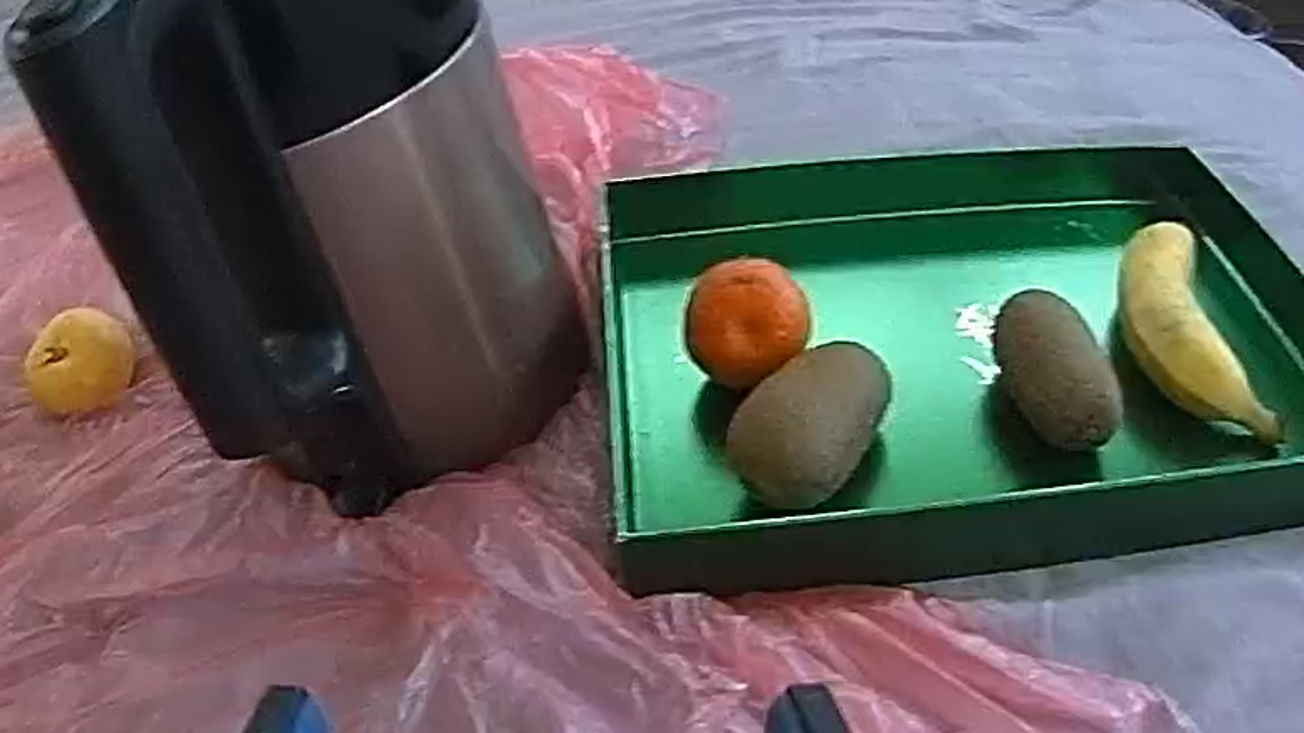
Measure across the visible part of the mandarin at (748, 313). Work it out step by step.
True size ~ 4.7 cm
Edge pixels: (692, 360), (792, 278)
Apparent size = sqrt((792 - 692)**2 + (360 - 278)**2) = 129 px
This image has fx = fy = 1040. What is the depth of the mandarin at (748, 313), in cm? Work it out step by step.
Depth = focal length * true size / apparent size = 1040 * 4.7 / 129 = 37.9 cm
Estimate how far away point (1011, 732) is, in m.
0.25
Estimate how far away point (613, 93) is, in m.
0.50
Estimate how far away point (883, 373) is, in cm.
34.6
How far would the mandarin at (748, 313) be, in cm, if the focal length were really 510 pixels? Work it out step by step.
Depth = focal length * true size / apparent size = 510 * 4.7 / 129 = 18.6 cm
